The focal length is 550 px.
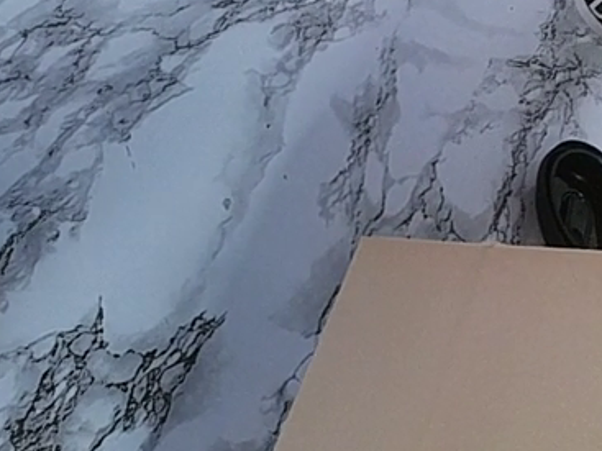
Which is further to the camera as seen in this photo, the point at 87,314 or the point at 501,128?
the point at 501,128

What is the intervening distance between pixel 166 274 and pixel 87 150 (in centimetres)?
7.4

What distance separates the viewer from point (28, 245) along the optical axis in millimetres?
239

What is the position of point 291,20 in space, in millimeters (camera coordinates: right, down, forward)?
(-6, -121, 312)

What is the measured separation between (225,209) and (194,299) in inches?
1.85

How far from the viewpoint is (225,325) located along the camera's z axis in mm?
255

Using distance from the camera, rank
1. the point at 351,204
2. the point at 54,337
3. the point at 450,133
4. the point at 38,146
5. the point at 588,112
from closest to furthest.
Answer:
the point at 54,337 → the point at 38,146 → the point at 351,204 → the point at 450,133 → the point at 588,112

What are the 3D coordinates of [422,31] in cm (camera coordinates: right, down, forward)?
(7.8, -12.5, 33.7)

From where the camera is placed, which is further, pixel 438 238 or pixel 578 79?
pixel 578 79

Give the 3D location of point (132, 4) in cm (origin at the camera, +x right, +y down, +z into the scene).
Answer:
(-9.6, -12.5, 28.7)

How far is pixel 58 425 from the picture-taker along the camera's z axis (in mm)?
221

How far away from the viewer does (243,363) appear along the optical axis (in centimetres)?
25.2

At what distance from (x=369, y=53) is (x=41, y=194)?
201 mm

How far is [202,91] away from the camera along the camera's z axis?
0.28 metres

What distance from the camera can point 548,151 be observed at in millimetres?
339

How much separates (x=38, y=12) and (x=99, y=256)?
0.476 ft

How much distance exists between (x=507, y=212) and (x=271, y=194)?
0.471 feet

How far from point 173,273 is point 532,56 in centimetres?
28.7

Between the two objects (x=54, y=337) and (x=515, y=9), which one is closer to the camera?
(x=54, y=337)

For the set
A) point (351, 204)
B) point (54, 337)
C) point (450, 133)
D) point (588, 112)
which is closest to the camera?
point (54, 337)

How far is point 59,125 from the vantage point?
25.8cm

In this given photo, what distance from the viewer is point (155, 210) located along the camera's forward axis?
10.25 inches

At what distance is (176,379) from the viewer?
0.24 meters
